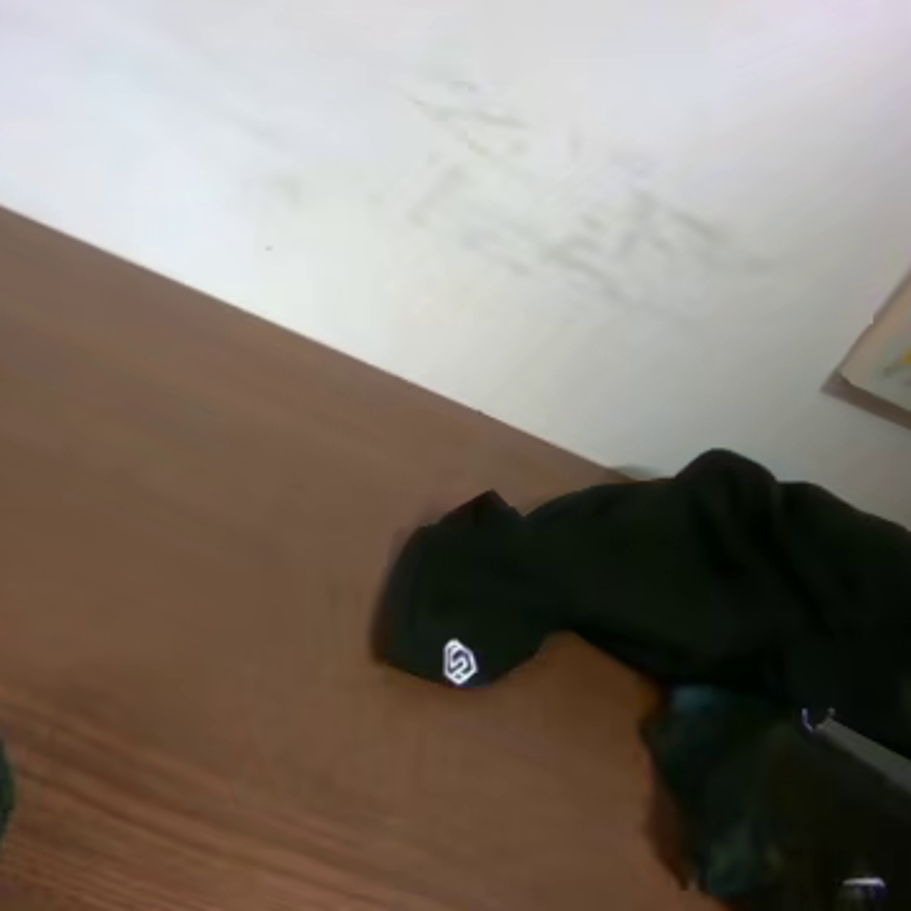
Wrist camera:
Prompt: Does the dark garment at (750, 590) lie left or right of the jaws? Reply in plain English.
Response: With respect to the fingers, the dark garment at (750, 590) is located on the right.

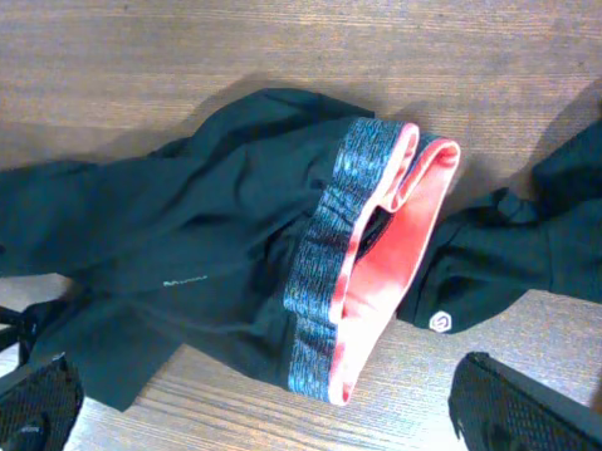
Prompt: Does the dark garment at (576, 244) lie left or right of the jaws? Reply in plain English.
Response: With respect to the fingers, the dark garment at (576, 244) is located on the right.

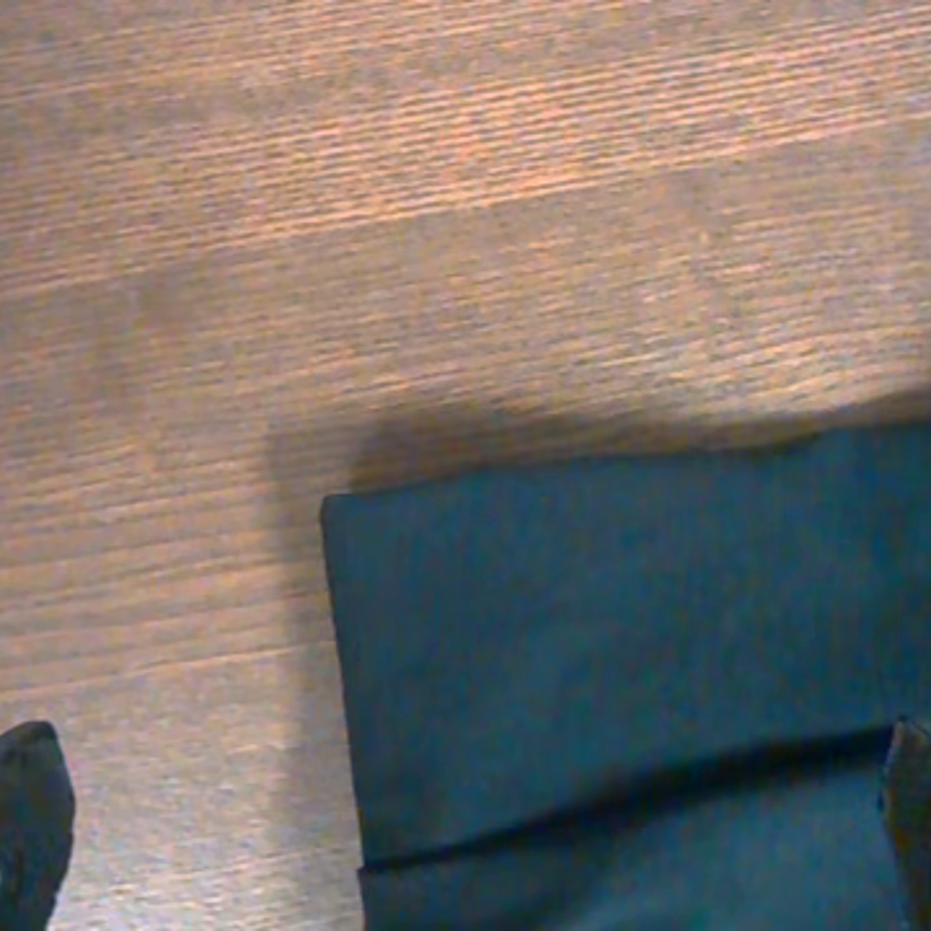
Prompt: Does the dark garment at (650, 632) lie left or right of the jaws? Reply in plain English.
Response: With respect to the fingers, the dark garment at (650, 632) is located on the right.

